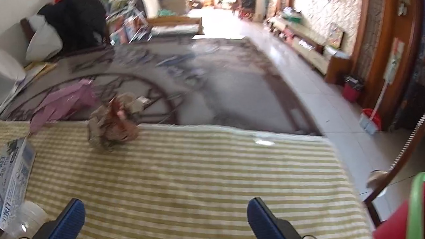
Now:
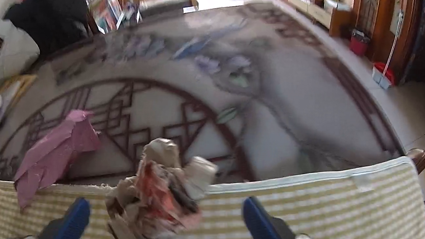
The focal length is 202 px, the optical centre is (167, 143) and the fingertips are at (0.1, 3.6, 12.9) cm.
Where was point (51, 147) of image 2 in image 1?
[64, 94]
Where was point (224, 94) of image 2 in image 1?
[177, 87]
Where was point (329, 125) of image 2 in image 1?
[246, 108]
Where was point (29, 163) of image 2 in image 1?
[47, 102]
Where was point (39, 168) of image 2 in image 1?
[52, 106]
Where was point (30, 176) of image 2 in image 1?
[45, 110]
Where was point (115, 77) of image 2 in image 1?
[114, 72]
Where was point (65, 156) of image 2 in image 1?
[71, 102]
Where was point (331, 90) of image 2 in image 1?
[262, 92]
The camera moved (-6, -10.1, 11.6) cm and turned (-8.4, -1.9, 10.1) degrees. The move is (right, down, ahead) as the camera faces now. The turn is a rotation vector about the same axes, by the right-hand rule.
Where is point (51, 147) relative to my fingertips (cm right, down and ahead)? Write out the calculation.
Match in image 1: (64, 94)
Lens distortion: too large to triangulate
Depth by eye ≈ 17.8 cm
Right of the camera ≈ -11.7 cm
Down from the camera ≈ 0.4 cm
From the fingertips = (right, down, depth) - fingertips = (-11.7, 0.4, 17.8) - (0.1, 3.6, 12.9) = (-11.8, -3.2, 4.9) cm
Would the fingertips close on that exact spot? no
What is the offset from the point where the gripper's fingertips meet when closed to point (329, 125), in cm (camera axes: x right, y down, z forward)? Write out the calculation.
Match in image 1: (246, 108)
Lens distortion: too large to triangulate
Depth by eye ≈ 17.0 cm
Right of the camera ≈ 17.9 cm
Down from the camera ≈ -2.0 cm
From the fingertips = (right, down, depth) - fingertips = (17.9, -2.0, 17.0) - (0.1, 3.6, 12.9) = (17.8, -5.6, 4.1) cm
Would the fingertips close on that exact spot? no
